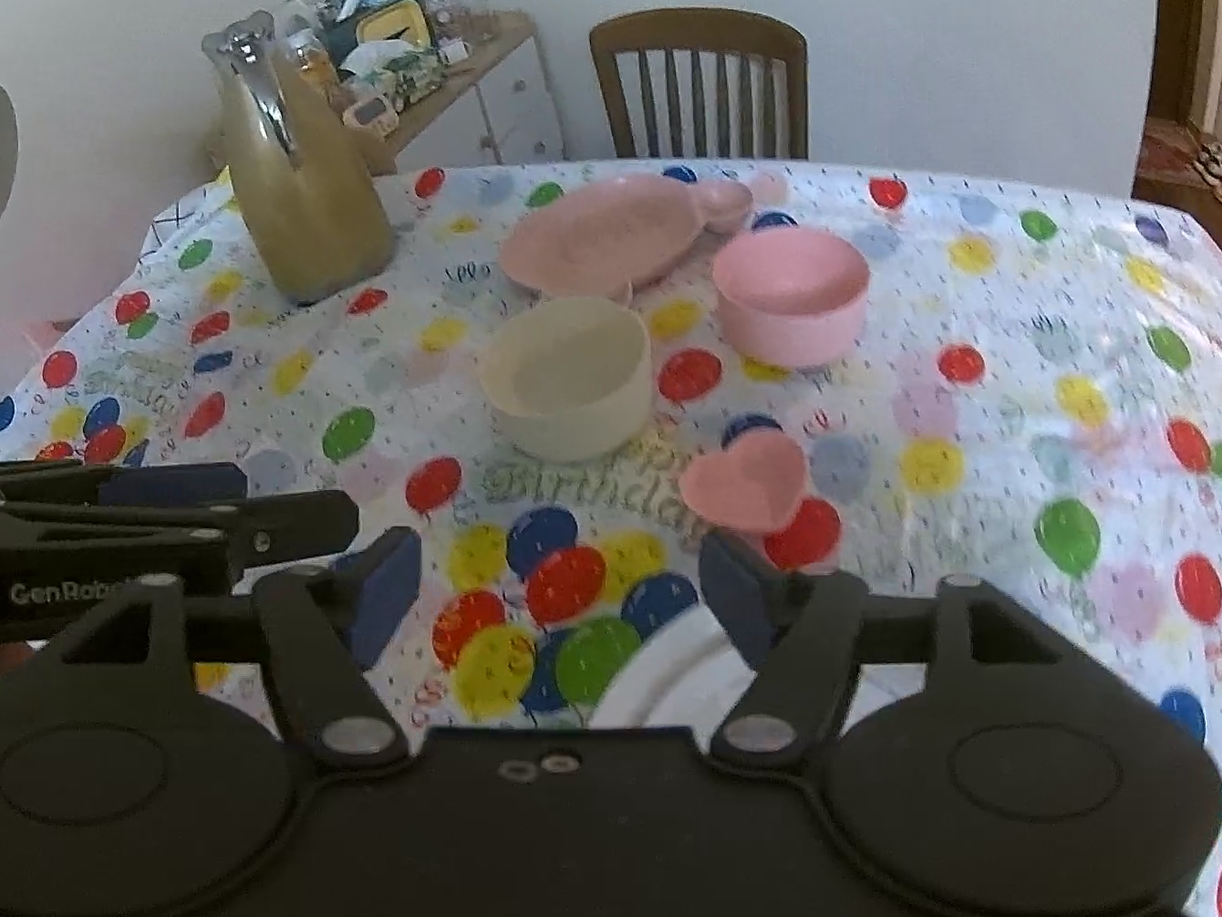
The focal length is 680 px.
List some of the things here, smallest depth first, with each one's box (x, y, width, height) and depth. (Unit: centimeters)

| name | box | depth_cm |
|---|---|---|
| white plate | [591, 607, 334, 143] | 29.9 |
| pink heart-shaped bowl | [678, 429, 129, 106] | 39.7 |
| cream bowl | [478, 297, 176, 166] | 47.4 |
| pink round bowl | [712, 226, 158, 143] | 49.1 |
| beige thermal jug | [202, 12, 193, 293] | 61.3 |
| pink oval plate | [499, 175, 253, 126] | 62.9 |
| wooden chair | [590, 8, 218, 151] | 113.8 |
| white cabinet | [376, 14, 188, 160] | 116.9 |

